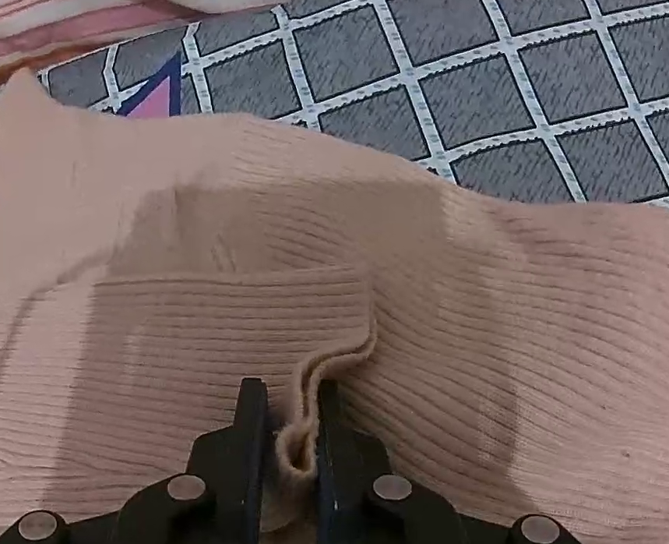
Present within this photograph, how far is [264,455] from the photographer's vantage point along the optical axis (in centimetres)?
10.2

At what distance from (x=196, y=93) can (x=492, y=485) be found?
0.178 metres

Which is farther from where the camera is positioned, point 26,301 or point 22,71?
point 22,71

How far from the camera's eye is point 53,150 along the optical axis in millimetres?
178

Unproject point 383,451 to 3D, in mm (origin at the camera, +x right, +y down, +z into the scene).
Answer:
(11, 37, 94)

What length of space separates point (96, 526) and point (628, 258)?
13.6 cm

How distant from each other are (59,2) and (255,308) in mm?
201

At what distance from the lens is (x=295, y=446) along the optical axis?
105 mm

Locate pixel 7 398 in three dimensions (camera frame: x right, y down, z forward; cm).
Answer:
(-10.3, 4.1, 12.3)

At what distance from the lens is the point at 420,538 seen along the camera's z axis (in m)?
0.068

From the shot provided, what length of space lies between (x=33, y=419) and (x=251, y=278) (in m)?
0.081

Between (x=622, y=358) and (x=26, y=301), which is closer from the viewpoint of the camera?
(x=622, y=358)

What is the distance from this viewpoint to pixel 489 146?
15.9 cm

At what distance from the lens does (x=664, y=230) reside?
10.9 cm

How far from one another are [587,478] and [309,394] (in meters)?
0.071

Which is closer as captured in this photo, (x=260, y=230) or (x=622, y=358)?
(x=622, y=358)

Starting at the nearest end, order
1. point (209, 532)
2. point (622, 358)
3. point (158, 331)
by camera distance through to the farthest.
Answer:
1. point (209, 532)
2. point (622, 358)
3. point (158, 331)

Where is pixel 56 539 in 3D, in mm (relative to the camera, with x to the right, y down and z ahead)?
(-46, 46, 62)

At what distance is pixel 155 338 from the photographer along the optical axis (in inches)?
5.18

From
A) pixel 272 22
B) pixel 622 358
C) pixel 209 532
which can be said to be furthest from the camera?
pixel 272 22

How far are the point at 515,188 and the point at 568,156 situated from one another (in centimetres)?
2.6

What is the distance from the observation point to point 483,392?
109mm

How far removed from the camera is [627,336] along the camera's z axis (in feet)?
0.328
